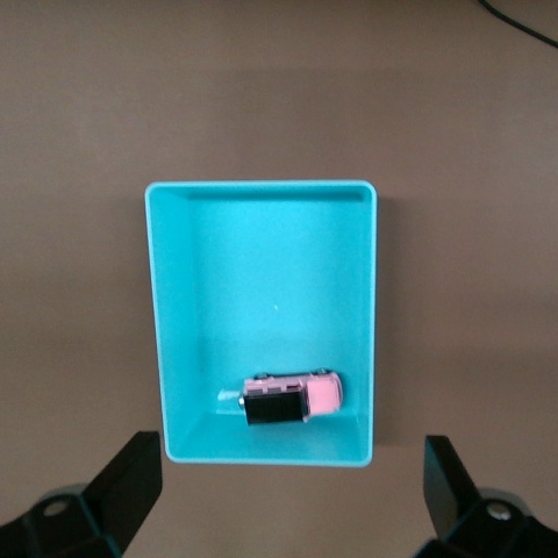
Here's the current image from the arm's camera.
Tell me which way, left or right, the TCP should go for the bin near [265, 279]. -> Left
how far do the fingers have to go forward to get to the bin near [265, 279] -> 420 millimetres
